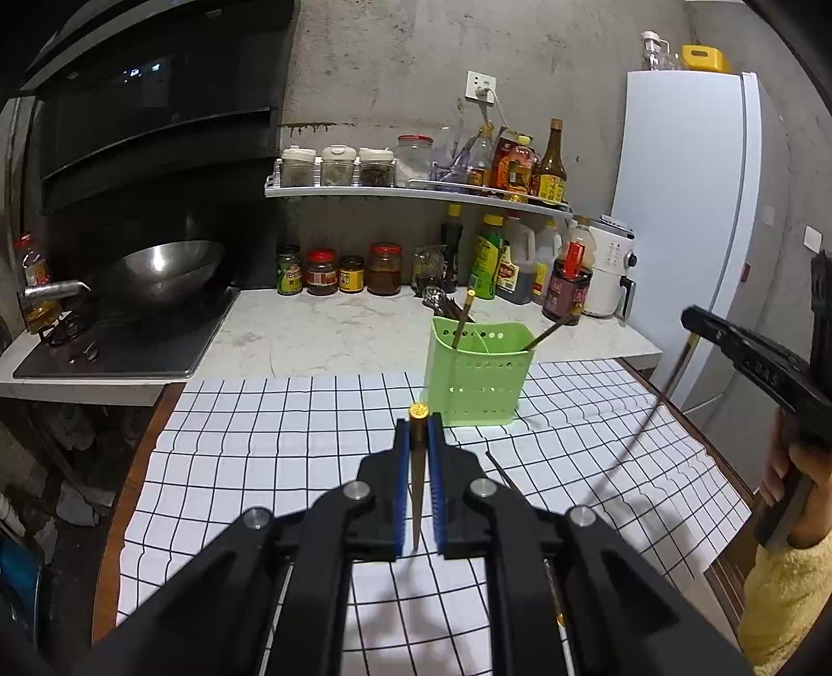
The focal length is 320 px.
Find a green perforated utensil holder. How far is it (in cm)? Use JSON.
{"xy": [472, 384], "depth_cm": 41.8}
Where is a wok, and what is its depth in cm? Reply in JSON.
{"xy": [180, 263], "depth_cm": 64.7}
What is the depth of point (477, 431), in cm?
44.6
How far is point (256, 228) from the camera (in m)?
0.725
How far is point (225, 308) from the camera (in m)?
0.689
